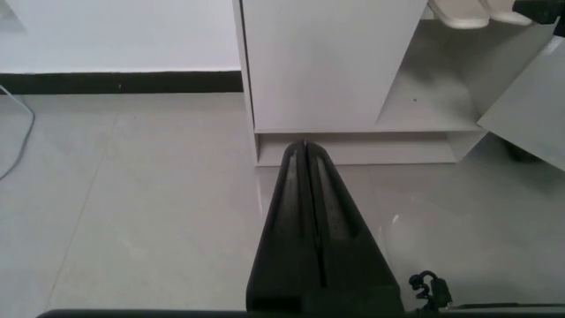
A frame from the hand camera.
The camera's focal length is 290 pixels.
Measured from the camera, the surface at (76, 238) is 52.3 cm away.
In this image, the depth of the surface at (218, 279) is roughly 49.1 cm.
The distance from the camera to the surface at (556, 69) is 38.9 cm.
Between the surface at (155, 283) and the surface at (62, 94), the one more in the foreground is the surface at (155, 283).
